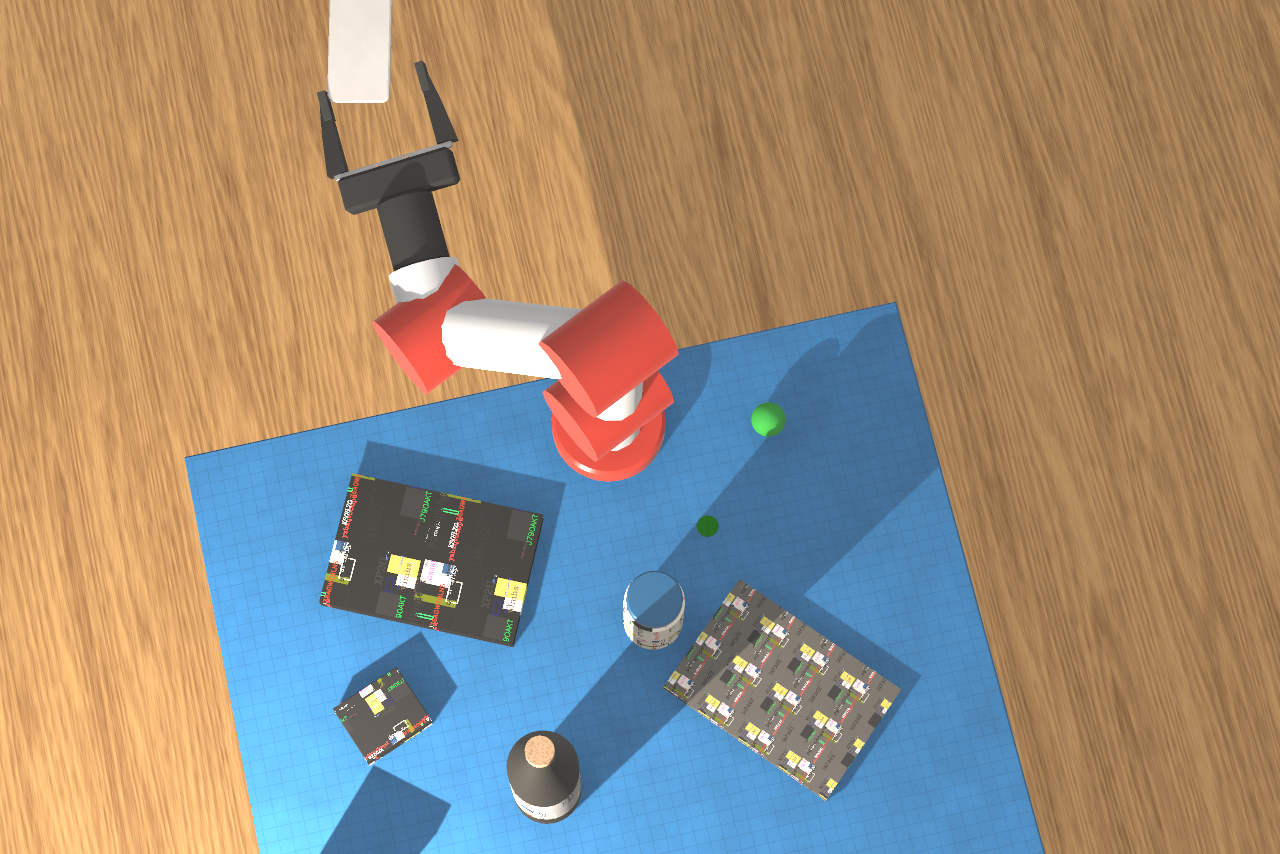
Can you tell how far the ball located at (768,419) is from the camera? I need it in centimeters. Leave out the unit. 297
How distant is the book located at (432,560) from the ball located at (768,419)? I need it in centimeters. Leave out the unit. 42
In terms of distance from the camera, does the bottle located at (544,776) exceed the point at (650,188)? No.
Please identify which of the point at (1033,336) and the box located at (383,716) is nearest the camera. box located at (383,716)
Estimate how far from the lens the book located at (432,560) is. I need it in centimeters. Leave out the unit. 295
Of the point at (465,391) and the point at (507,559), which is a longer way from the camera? point at (465,391)
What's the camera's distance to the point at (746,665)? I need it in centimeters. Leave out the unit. 293
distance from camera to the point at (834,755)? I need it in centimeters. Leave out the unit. 290
